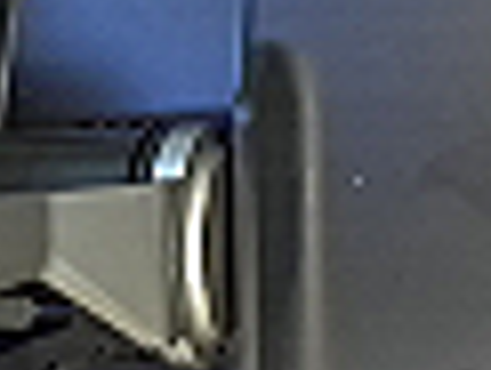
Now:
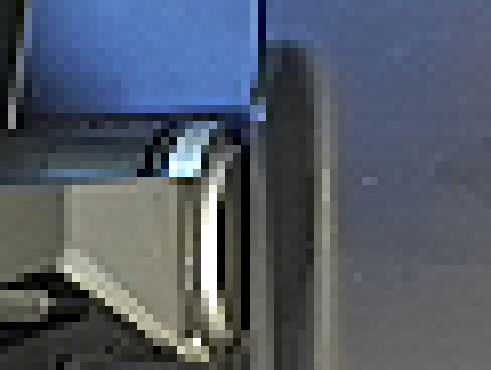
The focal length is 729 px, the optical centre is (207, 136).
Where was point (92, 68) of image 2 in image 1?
[84, 70]
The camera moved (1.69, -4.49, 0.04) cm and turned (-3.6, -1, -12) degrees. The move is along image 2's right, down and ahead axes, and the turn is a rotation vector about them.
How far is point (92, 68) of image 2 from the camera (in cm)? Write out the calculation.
In image 1: (84, 70)
Lens distortion: small
With the camera's turn undone = (84, 70) rotated by (3.6, 1, 12) degrees = (117, 1)
Disparity in y = 1 - 68 = -67 px
Pixels from centre = 1 - 136 = -135 px
Depth = (focal length × move down - pixels from centre × move ahead) / disparity = (729 × (-4.49) - (-135) × 0.04) / (-67) = (-3273.21 - (-5.4)) / (-67) = -3267.81 / (-67) = 48.8 cm
